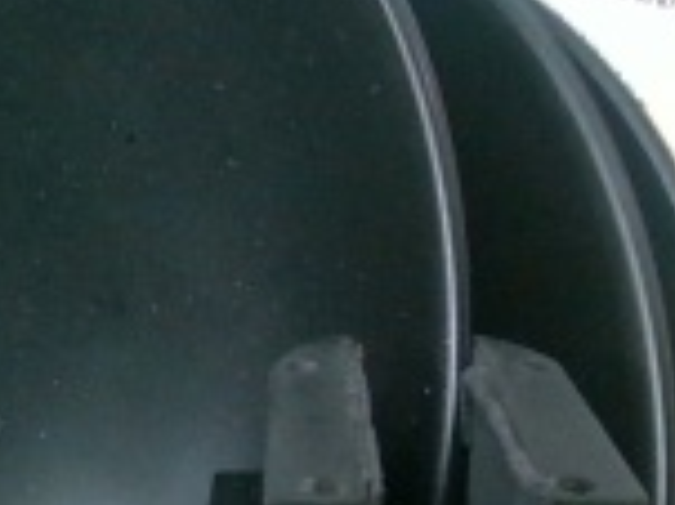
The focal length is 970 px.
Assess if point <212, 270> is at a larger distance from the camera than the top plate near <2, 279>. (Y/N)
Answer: N
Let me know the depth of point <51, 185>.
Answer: Estimated at 181 mm.
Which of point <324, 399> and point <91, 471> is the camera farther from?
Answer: Point <91, 471> is further.
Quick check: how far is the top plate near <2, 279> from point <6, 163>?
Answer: My estimate is 22 mm.
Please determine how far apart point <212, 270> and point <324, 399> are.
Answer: That's roughly 70 mm.
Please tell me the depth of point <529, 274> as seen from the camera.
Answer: Roughly 116 mm from the viewpoint.
